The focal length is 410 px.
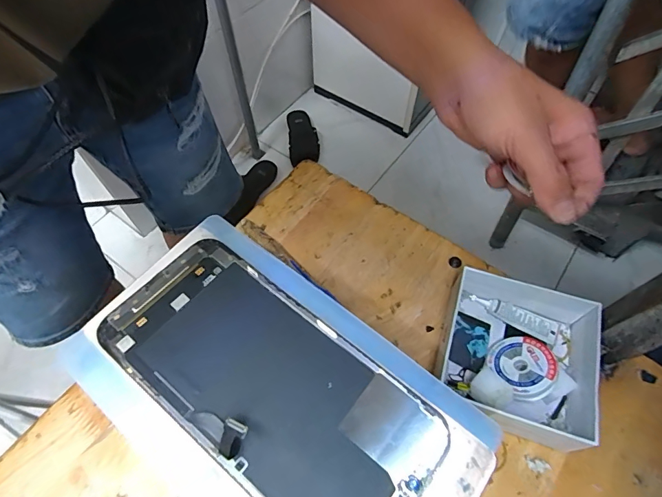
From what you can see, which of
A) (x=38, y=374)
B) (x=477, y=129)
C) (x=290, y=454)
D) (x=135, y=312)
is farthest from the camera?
(x=38, y=374)

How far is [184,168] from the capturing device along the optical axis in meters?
0.618

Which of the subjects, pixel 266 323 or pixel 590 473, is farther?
pixel 590 473

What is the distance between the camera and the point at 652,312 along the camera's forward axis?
0.251 m

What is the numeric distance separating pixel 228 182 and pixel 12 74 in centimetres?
44.6

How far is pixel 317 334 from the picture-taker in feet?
0.656

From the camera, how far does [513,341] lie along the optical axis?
0.321 meters

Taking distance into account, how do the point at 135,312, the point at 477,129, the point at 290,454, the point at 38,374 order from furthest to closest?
the point at 38,374 > the point at 477,129 > the point at 135,312 > the point at 290,454

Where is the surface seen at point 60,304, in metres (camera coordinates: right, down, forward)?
(-0.386, 0.080, 0.587)

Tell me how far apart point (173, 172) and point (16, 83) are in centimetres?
31.2

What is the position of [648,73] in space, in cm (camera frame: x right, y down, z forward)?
(66.3, -36.4, 86.1)

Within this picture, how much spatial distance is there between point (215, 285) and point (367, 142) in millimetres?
1298

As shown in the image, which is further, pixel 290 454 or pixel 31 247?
pixel 31 247

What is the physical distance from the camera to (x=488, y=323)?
34.2 centimetres

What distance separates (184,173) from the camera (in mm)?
624

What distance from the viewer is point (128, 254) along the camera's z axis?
1186 millimetres

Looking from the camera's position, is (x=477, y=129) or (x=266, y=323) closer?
(x=266, y=323)

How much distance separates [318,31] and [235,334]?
1.320m

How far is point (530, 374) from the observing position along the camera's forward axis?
0.299 metres

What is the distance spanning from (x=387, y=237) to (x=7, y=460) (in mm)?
341

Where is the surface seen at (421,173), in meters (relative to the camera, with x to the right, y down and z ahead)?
(0.302, -0.249, 1.376)

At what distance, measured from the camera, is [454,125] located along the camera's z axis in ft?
1.006

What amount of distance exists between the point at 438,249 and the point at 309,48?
3.938 feet
